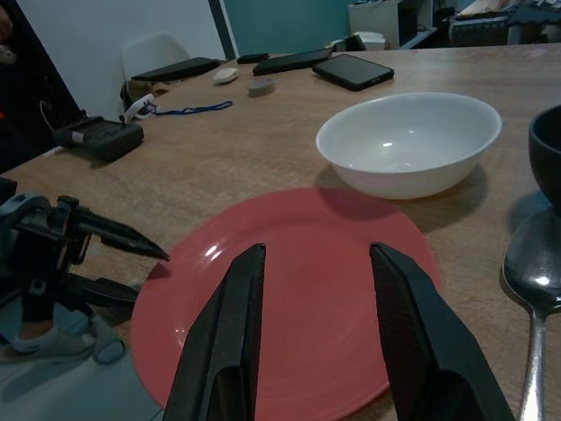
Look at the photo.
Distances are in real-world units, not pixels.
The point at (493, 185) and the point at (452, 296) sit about 0.126 m from each other.
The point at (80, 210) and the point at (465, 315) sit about 0.274 m from each other.
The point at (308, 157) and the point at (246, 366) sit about 0.365 m from each other.
